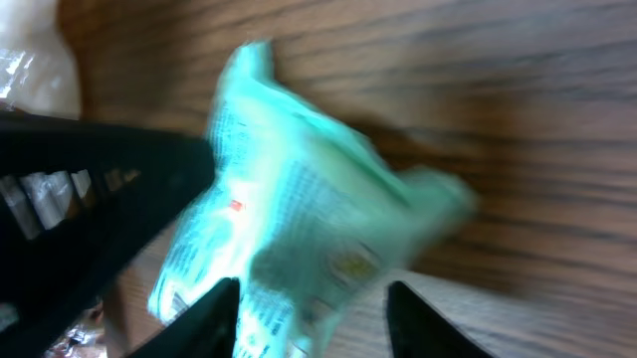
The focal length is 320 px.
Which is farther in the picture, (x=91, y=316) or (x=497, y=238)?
(x=91, y=316)

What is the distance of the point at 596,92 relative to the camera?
0.078 metres

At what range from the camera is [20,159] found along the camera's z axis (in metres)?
0.067

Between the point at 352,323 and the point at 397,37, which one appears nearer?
the point at 397,37

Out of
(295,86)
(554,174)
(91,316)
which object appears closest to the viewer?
(554,174)

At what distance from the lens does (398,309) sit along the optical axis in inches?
3.13

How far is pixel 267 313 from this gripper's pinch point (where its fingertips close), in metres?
0.019

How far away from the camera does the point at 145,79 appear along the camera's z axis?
13.3cm

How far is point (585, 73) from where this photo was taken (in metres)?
0.078

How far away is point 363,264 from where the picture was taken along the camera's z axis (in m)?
0.092

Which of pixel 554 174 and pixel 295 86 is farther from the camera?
pixel 295 86

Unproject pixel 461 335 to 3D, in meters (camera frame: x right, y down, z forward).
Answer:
(0.028, 0.031, 0.062)

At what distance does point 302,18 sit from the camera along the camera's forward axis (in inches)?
4.01

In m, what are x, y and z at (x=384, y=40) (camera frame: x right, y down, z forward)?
(0.020, -0.040, 0.094)

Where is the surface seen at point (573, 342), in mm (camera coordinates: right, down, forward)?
(74, 47, 91)

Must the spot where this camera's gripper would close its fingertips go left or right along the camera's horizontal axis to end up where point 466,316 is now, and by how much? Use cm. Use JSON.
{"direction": "right", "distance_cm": 4.8}

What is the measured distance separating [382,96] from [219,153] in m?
0.056

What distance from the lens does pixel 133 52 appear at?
0.435ft

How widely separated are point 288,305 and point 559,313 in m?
0.079

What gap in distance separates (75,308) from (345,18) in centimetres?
10.8

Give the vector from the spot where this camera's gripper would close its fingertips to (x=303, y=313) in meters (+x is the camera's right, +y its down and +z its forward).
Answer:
(-0.004, 0.007, 0.005)

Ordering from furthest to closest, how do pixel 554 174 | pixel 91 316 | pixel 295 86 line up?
pixel 91 316
pixel 295 86
pixel 554 174

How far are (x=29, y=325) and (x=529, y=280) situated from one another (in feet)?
0.421

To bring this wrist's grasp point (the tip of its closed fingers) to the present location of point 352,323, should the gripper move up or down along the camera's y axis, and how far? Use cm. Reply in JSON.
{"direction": "down", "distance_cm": 1.9}

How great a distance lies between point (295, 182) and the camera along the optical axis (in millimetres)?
92

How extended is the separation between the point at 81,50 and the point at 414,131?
0.151 meters

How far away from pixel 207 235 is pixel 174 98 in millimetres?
58
